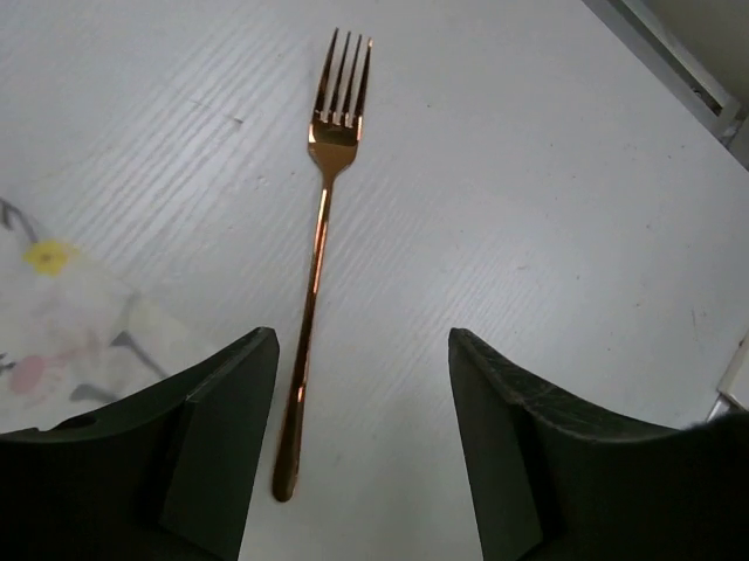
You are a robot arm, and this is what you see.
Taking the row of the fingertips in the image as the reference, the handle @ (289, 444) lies below it.
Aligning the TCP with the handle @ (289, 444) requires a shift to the left.
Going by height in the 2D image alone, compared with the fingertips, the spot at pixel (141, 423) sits lower.
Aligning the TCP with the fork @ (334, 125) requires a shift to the left.
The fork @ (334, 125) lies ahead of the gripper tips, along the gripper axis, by 4.2 in.
